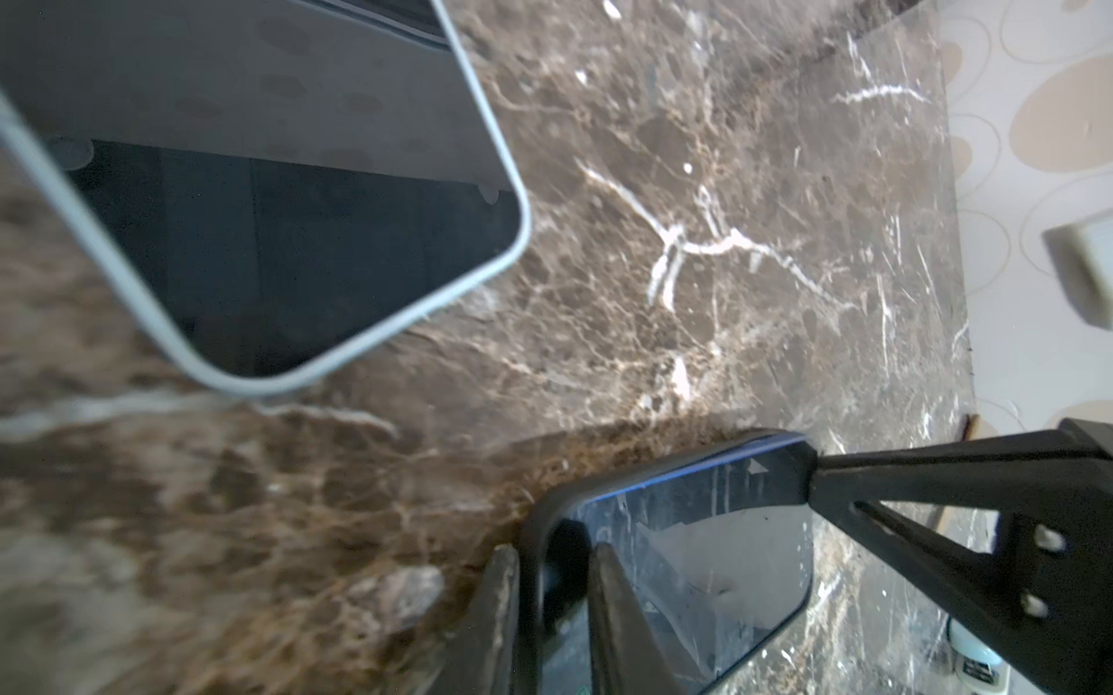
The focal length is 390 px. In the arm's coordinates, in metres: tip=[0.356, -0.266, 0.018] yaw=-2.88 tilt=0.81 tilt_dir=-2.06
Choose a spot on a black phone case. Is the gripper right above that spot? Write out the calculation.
Black phone case: pixel (538, 517)
Spot straight below the gripper: (547, 571)
Offset right in the picture ≈ 0.001 m
Offset up in the picture ≈ 0.010 m
Picture right, in the arm's axes = (cos(yaw), sin(yaw)) = (cos(-2.88), sin(-2.88)) = (-0.966, -0.259)
Picture up, in the arm's axes = (-sin(yaw), cos(yaw)) = (0.259, -0.966)
Move = offset right · picture right + offset up · picture up = 0.001 · (-0.966, -0.259) + 0.010 · (0.259, -0.966) = (0.002, -0.010) m
Target = tip + move = (0.356, -0.266) + (0.002, -0.010) = (0.358, -0.276) m
Length of the move = √(0.002² + (-0.010)²) = 0.010 m
Lined up (within 0.02 m)? 0.010 < 0.02, so yes
